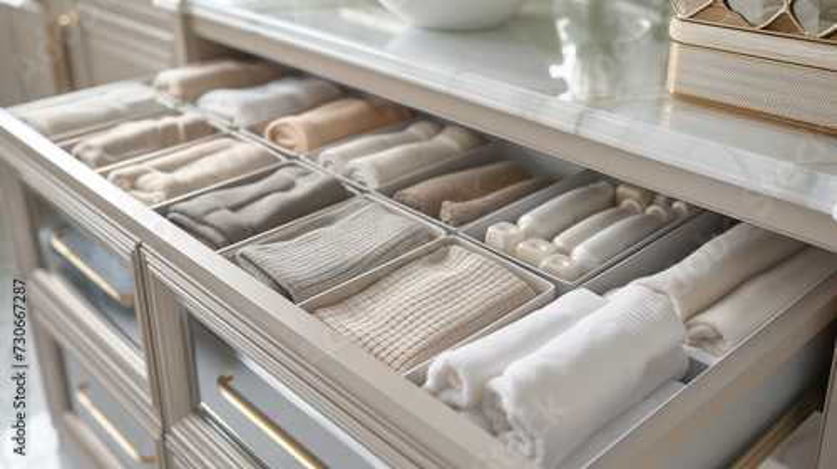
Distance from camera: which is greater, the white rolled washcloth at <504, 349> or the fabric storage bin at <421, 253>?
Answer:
the fabric storage bin
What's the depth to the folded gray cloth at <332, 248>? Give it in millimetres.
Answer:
1171 millimeters
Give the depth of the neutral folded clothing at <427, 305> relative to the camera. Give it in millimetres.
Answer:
1085 millimeters
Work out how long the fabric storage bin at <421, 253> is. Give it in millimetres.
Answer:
229 millimeters
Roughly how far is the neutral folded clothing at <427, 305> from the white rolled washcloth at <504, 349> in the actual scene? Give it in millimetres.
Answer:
123 millimeters
